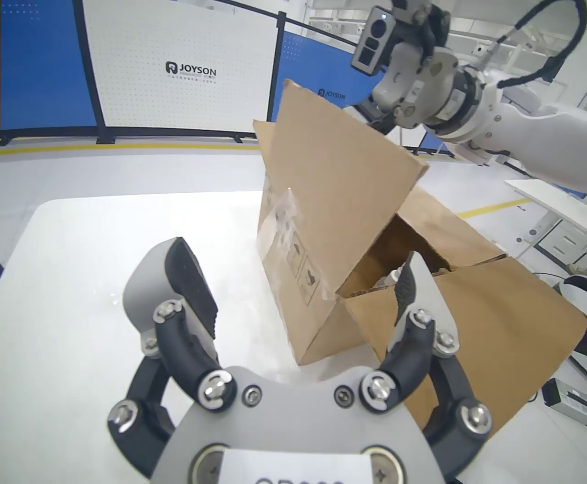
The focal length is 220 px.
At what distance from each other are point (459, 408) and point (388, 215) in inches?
3.82

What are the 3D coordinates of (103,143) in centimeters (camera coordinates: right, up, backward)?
(-170.8, 85.3, -179.9)

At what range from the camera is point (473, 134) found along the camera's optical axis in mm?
237

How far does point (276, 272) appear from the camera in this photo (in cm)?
32.2

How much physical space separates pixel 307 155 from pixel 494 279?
0.258 metres

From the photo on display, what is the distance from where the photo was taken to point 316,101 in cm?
20.1

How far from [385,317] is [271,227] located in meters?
0.197

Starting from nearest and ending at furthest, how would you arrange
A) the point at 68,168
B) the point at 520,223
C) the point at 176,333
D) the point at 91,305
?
the point at 176,333 → the point at 91,305 → the point at 68,168 → the point at 520,223

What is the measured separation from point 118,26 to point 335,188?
232.7cm

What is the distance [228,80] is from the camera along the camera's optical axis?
6.390ft

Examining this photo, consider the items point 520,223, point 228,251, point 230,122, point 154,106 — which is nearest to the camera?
point 228,251

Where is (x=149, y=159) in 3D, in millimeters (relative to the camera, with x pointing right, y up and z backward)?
(-1256, 692, -1778)

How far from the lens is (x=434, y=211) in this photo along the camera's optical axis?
0.364 meters

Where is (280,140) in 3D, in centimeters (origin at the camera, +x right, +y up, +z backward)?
(-2.4, 12.7, -27.3)

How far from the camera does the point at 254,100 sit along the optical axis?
2.165 meters

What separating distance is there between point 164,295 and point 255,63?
2529mm

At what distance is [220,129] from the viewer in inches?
86.88

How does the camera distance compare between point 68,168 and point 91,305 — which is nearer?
point 91,305

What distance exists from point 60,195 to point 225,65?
5.335 ft

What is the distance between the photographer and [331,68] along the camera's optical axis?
2.273m

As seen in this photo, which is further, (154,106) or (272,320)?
(154,106)

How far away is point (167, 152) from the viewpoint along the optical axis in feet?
6.301
